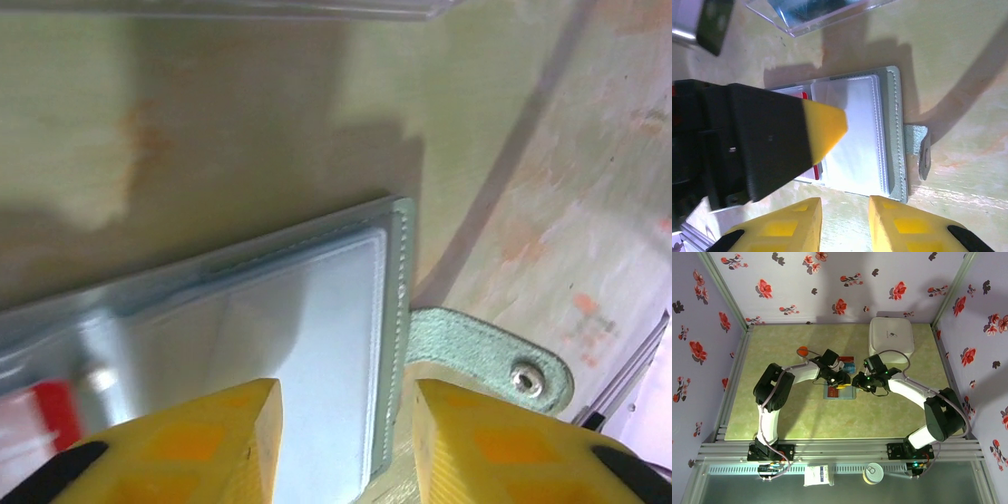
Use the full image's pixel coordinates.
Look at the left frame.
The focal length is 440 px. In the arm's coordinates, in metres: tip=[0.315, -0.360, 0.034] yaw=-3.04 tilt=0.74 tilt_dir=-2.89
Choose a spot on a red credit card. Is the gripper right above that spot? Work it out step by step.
Red credit card: at (30, 414)
Going straight down, the gripper lands at: (312, 348)
Gap right in the image ≈ -0.053 m
Gap up in the image ≈ 0.014 m, after correcting for the viewing angle (in raw pixels, the point is below the landing spot)
Image right, in the arm's axes = (cos(yaw), sin(yaw)) = (cos(-3.04), sin(-3.04)) = (-0.995, -0.101)
Image up, in the arm's axes = (-sin(yaw), cos(yaw)) = (0.101, -0.995)
Move = gap right · image right + gap up · image up = -0.053 · (-0.995, -0.101) + 0.014 · (0.101, -0.995) = (0.054, -0.009) m
New position = tip + move = (0.315, -0.360) + (0.054, -0.009) = (0.369, -0.369) m
Length of the move = √(0.054² + (-0.009)²) = 0.055 m
Lined up (within 0.02 m)? 0.055 ≥ 0.02, so no
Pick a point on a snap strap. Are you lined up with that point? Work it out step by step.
Snap strap: at (485, 358)
Going straight down, the gripper lands at: (312, 348)
Gap right in the image ≈ 0.053 m
Gap up in the image ≈ -0.021 m
Image right, in the arm's axes = (cos(yaw), sin(yaw)) = (cos(-3.04), sin(-3.04)) = (-0.995, -0.101)
Image up, in the arm's axes = (-sin(yaw), cos(yaw)) = (0.101, -0.995)
Move = gap right · image right + gap up · image up = 0.053 · (-0.995, -0.101) + (-0.021) · (0.101, -0.995) = (-0.055, 0.016) m
New position = tip + move = (0.315, -0.360) + (-0.055, 0.016) = (0.260, -0.344) m
Length of the move = √((-0.055)² + 0.016²) = 0.057 m
Lined up (within 0.02 m)? 0.057 ≥ 0.02, so no
